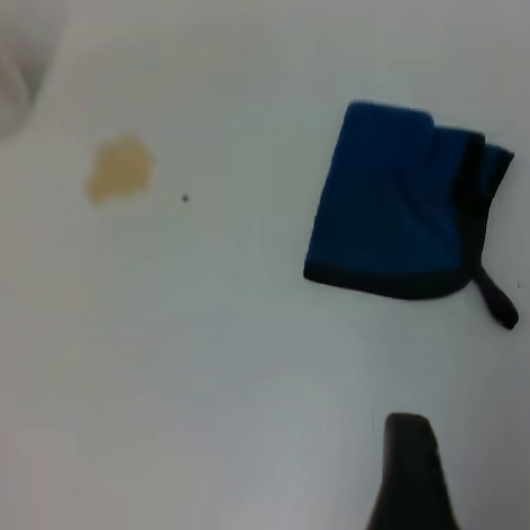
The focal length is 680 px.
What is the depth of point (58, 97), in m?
0.49
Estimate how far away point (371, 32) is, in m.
0.49
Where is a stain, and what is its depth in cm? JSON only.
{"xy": [124, 160], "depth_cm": 46.7}
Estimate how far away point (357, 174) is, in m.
0.43
